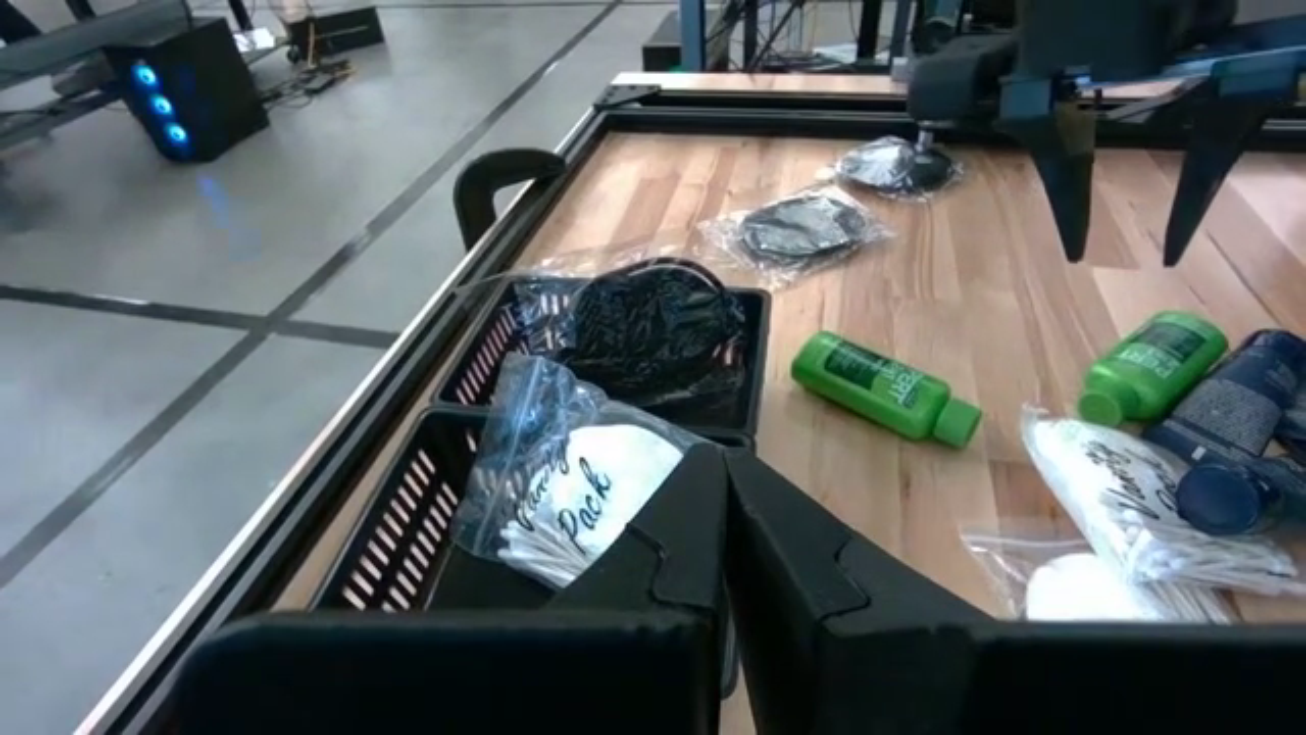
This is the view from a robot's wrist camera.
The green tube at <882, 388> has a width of 3.5 centimeters.
